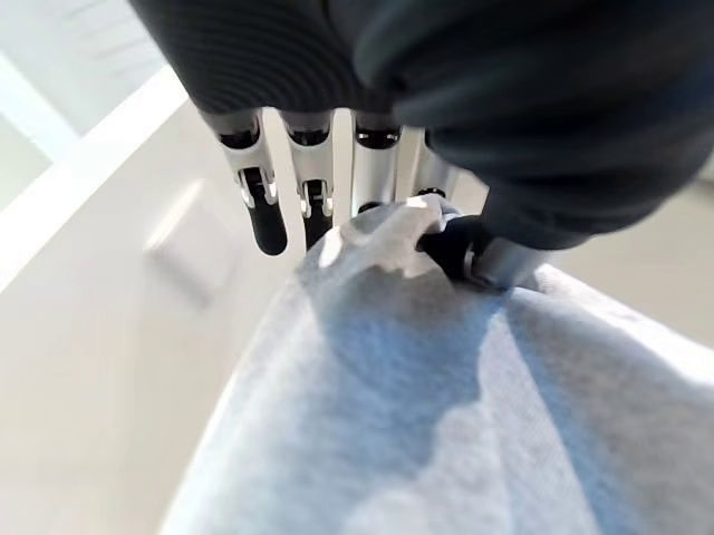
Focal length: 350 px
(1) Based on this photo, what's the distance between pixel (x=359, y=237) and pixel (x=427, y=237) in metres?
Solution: Straight line: 0.016 m.
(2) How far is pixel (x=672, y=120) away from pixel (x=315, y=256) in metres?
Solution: I get 0.066 m.
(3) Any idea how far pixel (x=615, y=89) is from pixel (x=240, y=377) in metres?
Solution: That's roughly 0.065 m.
